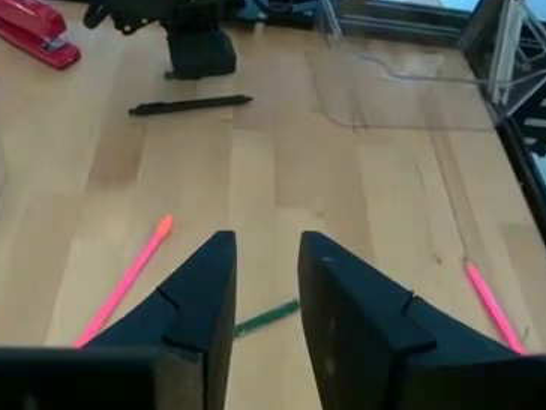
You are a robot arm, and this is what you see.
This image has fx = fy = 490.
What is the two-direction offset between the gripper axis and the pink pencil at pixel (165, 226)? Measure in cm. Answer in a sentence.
The gripper should go 6.7 cm to the left and 14.8 cm down.
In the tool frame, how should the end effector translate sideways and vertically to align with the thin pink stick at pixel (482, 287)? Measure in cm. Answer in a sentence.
The gripper should go 23.1 cm to the right and 20.2 cm down.
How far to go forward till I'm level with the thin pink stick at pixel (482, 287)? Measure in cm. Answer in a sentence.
For the fingertips to be even with the thin pink stick at pixel (482, 287), the arm must advance 29.5 cm.
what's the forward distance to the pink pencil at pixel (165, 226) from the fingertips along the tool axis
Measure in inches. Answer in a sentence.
Along the tool axis, the pink pencil at pixel (165, 226) sits beyond the tool tip by 12.4 in.
